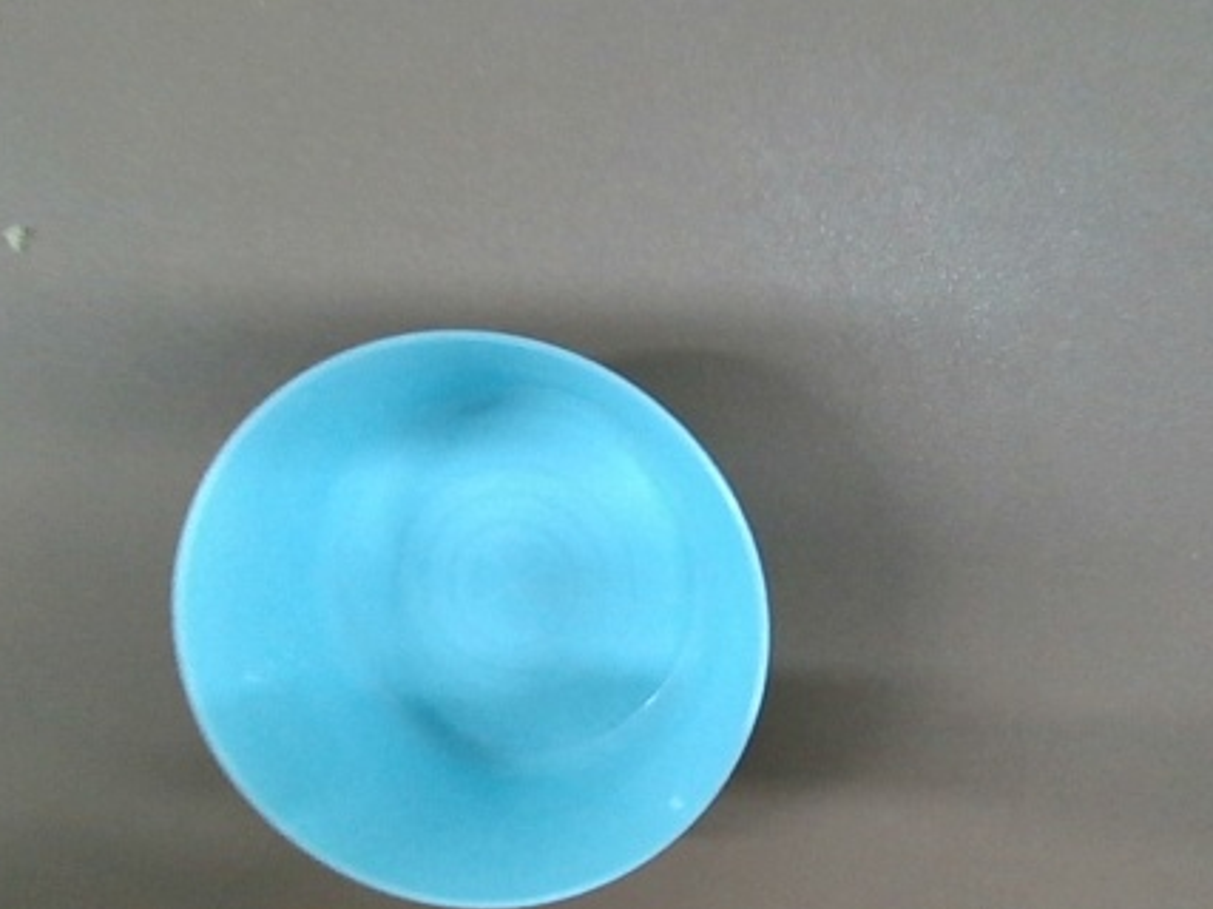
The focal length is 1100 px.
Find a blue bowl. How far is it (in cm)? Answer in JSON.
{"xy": [475, 606], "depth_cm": 26.3}
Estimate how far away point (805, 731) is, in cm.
26.9
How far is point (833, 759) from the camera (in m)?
0.27
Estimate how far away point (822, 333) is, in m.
0.25
